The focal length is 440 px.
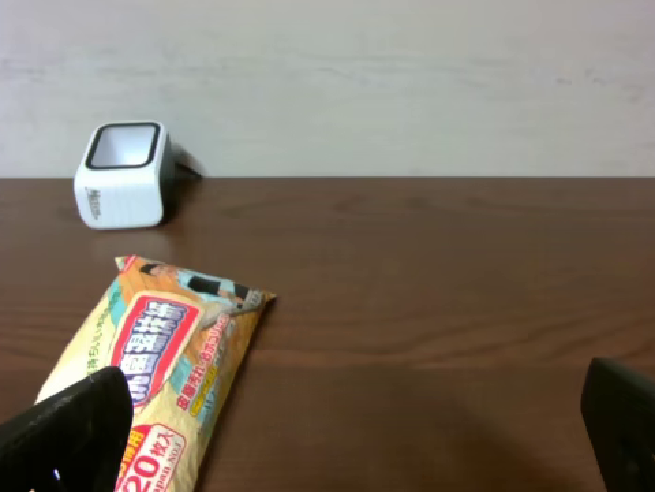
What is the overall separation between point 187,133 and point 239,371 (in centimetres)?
38.0

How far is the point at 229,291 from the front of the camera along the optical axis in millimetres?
327

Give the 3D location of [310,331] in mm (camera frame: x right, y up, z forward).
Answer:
(-13, -66, 346)

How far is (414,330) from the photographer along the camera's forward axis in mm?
341

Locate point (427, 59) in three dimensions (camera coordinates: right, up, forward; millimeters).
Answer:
(122, 226, 529)

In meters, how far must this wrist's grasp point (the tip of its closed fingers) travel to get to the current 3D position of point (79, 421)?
0.05

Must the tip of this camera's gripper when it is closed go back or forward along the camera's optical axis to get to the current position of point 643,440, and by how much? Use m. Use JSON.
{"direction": "back", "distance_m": 0.021}

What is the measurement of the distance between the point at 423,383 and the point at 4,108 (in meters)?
0.62

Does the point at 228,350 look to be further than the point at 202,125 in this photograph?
No

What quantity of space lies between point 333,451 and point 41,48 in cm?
57.2

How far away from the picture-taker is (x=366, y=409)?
0.28 metres

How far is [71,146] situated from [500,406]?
605 mm

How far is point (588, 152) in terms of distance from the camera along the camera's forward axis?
57.8cm

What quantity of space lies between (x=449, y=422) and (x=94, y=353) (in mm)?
221

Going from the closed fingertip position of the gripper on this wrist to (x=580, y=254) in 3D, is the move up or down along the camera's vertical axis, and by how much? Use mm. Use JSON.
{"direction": "up", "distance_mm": 26}

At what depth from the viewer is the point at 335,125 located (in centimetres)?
57.4

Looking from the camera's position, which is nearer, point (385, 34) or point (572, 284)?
point (572, 284)

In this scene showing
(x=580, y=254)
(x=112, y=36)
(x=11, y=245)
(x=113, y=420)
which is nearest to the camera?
(x=113, y=420)

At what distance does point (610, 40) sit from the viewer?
1.670 ft

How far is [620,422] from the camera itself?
79 millimetres

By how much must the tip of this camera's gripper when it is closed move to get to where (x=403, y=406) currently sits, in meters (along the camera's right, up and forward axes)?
(0.044, -0.068, 0.187)

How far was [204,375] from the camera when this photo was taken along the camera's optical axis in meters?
0.26

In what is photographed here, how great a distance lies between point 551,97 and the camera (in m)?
0.55

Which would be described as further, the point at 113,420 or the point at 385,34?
the point at 385,34

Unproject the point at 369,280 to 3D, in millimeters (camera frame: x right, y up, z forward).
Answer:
(38, -31, 398)

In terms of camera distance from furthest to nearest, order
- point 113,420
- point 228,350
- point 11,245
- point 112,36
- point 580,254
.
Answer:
point 112,36, point 11,245, point 580,254, point 228,350, point 113,420

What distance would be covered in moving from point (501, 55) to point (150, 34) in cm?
41.9
